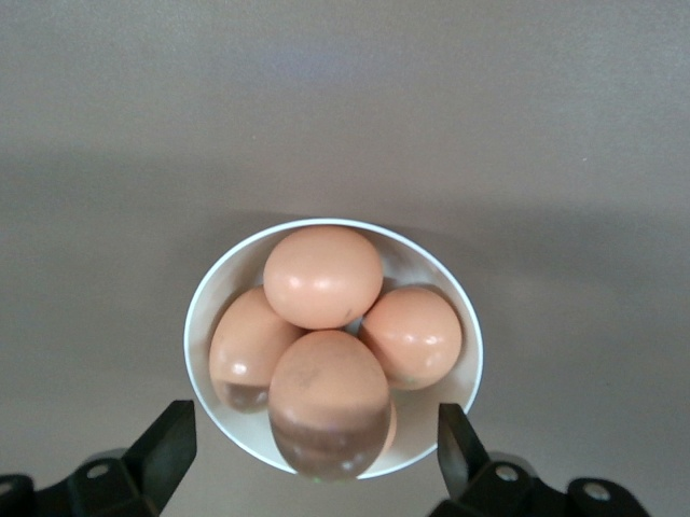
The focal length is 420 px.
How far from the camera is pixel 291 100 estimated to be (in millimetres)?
178

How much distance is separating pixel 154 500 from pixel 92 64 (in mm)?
173

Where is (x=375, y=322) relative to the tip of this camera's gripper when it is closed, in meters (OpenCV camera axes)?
(0.022, -0.035, 0.001)

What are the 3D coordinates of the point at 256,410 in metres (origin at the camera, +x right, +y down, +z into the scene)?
(-0.038, 0.062, 0.171)

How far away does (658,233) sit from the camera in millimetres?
186

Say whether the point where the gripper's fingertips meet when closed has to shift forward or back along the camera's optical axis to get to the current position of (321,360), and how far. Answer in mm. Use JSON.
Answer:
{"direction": "back", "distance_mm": 19}

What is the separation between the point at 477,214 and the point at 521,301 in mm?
49

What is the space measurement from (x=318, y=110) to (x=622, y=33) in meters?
0.124

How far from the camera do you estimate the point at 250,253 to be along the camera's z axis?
0.551 ft

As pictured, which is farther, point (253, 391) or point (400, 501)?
point (400, 501)

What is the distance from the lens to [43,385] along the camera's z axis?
0.233m

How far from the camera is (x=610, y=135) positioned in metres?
0.175

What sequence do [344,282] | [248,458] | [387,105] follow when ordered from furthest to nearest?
[248,458] → [387,105] → [344,282]

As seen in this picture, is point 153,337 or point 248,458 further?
point 248,458

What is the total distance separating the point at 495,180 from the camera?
18.3 centimetres

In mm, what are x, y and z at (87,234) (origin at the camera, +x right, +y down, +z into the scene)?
(-127, -13, 203)

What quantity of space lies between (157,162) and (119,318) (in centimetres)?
8.6

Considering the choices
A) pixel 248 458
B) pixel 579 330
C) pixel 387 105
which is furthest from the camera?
pixel 248 458

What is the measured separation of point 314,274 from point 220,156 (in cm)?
7.8

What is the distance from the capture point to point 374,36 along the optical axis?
0.168 meters

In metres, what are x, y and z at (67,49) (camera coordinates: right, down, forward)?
(-0.120, -0.090, 0.176)

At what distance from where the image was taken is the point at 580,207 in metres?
0.185

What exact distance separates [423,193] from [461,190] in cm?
1.7

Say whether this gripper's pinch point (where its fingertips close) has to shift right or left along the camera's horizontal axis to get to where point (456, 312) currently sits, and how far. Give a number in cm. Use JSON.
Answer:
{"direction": "right", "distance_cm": 5.5}

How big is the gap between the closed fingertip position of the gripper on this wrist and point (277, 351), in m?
0.029

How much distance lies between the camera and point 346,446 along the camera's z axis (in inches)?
5.36

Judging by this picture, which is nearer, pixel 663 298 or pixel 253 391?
pixel 253 391
